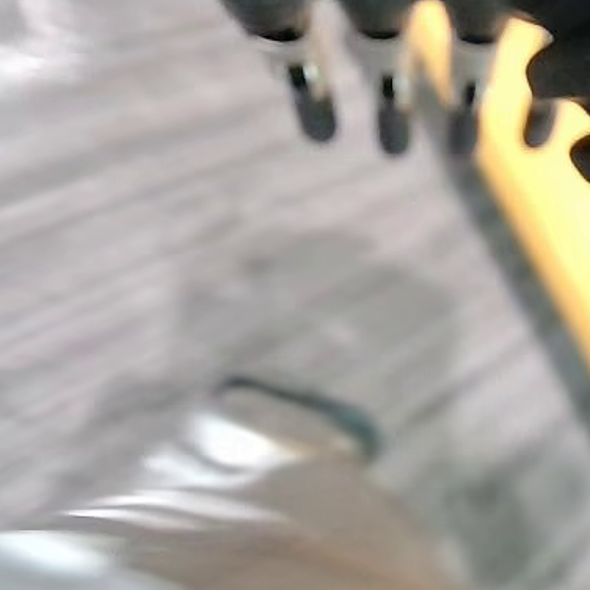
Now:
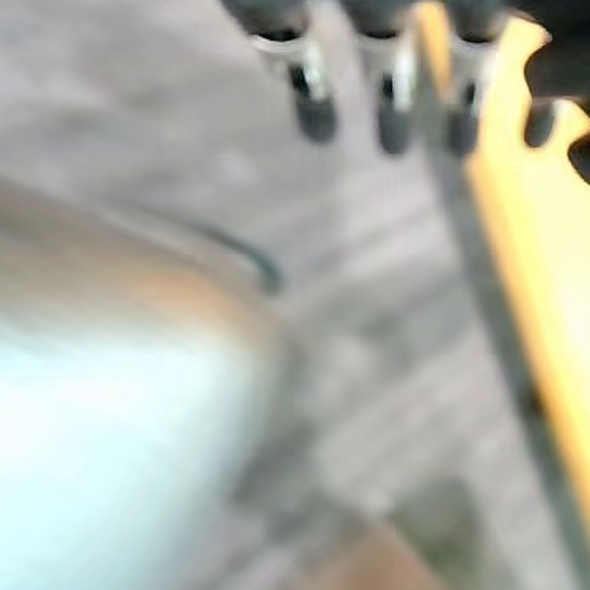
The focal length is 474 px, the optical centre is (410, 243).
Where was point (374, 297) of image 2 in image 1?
[475, 451]
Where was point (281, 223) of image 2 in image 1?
[369, 378]
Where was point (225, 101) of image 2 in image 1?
[310, 266]
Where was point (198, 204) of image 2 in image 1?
[289, 369]
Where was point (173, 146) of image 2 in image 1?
[265, 315]
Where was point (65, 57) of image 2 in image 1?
[174, 250]
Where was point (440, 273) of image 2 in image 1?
[545, 416]
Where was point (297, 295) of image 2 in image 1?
[391, 457]
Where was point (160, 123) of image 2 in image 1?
[254, 295]
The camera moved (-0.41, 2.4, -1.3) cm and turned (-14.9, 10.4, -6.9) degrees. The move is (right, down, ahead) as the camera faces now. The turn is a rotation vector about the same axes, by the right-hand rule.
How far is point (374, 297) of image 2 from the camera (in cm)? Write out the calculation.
In image 1: (475, 451)
Lens distortion: small
With the camera's turn undone = (475, 451) rotated by (14.9, -10.4, 6.9) degrees = (370, 316)
Disparity in y = 316 - 297 = 19 px
Pixels from centre = 316 - 243 = 73 px
Depth = (focal length * move down - pixels from centre * move ahead) / disparity = (474 * 2.4 - 73 * (-1.3)) / 19 = (1137.6 - (-94.9)) / 19 = 1232.5 / 19 = 64.9 cm
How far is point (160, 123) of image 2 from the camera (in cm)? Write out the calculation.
In image 1: (254, 295)
Lens distortion: small
With the camera's turn undone = (254, 295) rotated by (14.9, -10.4, 6.9) degrees = (151, 143)
Disparity in y = 143 - 123 = 20 px
Pixels from centre = 143 - 243 = -100 px
Depth = (focal length * move down - pixels from centre * move ahead) / disparity = (474 * 2.4 - (-100) * (-1.3)) / 20 = (1137.6 - 130) / 20 = 1007.6 / 20 = 50.4 cm
